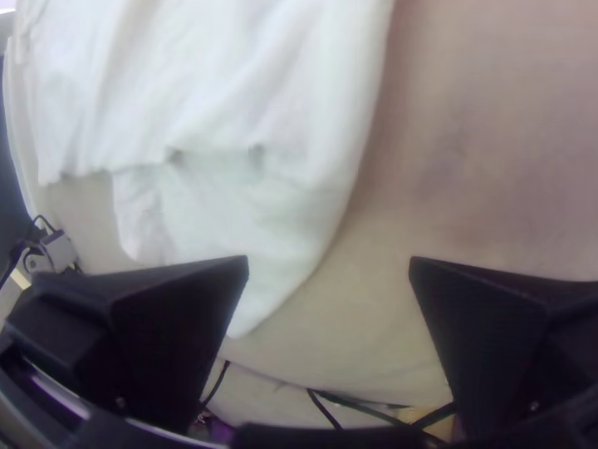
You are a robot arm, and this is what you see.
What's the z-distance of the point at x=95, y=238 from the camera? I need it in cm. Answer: It's roughly 31.9 cm from the lens.
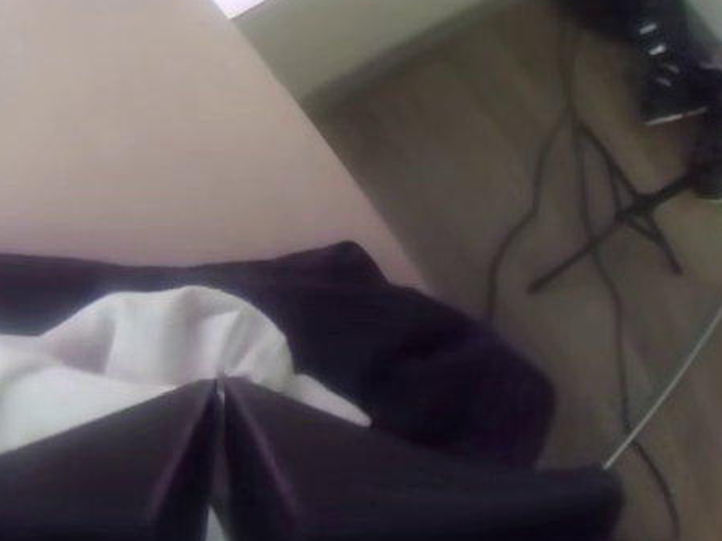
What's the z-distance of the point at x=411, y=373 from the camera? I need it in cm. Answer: It's roughly 16.1 cm from the lens.
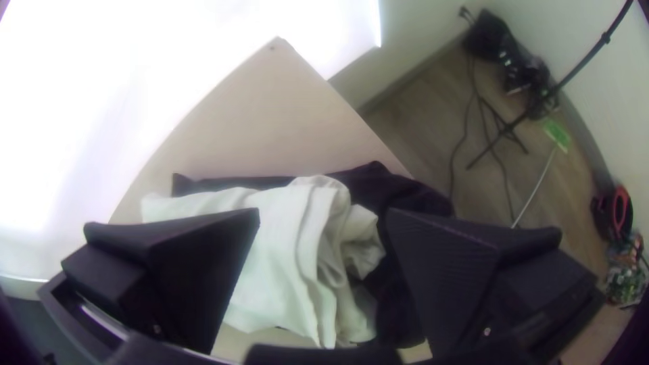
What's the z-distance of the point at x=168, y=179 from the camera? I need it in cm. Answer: It's roughly 31.7 cm from the lens.
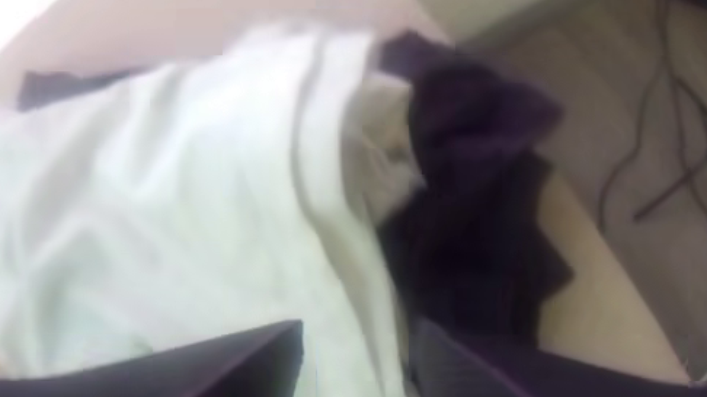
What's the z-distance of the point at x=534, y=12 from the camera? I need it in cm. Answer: It's roughly 116.9 cm from the lens.
